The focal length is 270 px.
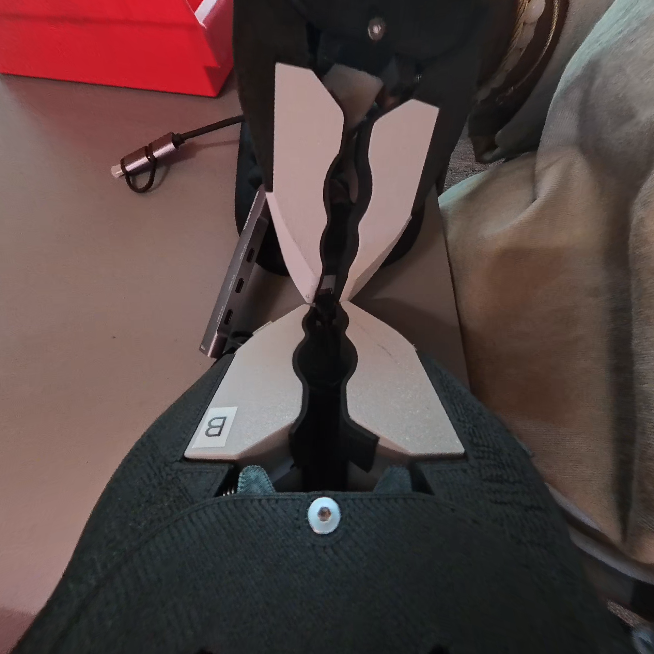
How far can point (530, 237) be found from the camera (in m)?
0.149

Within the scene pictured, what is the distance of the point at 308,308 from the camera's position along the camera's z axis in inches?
4.67

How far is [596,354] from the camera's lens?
0.422 ft

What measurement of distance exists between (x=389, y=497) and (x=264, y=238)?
15.5 cm

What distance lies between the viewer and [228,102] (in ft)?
0.793

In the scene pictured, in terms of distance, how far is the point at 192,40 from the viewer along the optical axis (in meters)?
0.202

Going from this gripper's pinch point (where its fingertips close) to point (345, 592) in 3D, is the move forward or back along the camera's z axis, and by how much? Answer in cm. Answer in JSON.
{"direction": "back", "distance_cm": 10.3}

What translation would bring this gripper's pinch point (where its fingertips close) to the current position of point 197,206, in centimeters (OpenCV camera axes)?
(-9.7, -8.1, 6.3)

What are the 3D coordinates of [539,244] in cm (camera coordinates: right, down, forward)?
(11.4, -4.4, 14.7)

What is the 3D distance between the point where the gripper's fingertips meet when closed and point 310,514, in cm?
10.3

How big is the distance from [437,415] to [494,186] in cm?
17.9

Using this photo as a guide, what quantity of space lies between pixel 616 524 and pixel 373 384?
0.135 meters

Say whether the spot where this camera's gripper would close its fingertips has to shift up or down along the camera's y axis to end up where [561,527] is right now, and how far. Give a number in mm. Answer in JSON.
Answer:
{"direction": "down", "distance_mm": 47}

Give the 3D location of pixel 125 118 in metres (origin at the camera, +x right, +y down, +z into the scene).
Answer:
(-0.181, -0.188, 0.247)

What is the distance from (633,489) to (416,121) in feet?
0.564

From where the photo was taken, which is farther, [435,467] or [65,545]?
[65,545]

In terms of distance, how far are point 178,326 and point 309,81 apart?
148 millimetres

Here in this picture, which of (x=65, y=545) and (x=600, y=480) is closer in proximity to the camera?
(x=600, y=480)

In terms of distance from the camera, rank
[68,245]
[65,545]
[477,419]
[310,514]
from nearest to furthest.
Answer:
[310,514], [477,419], [65,545], [68,245]

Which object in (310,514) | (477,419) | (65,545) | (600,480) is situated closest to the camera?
(310,514)

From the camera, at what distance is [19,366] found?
0.178m

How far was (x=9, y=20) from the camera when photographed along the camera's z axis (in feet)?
0.735

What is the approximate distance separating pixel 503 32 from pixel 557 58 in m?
0.044

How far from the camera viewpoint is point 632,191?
0.122 m

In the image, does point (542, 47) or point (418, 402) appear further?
point (542, 47)

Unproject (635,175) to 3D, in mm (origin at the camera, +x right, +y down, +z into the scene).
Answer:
(135, -66, 120)

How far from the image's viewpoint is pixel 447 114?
0.361 feet
